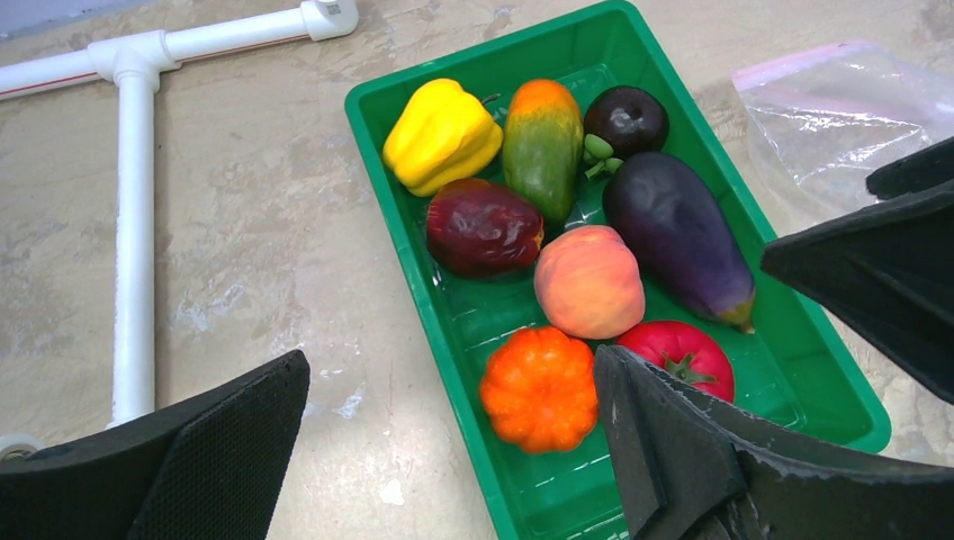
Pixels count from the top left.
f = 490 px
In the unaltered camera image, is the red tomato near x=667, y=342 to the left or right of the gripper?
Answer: right
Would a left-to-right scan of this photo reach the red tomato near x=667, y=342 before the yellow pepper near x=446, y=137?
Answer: no
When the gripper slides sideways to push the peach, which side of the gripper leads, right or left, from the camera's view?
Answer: right
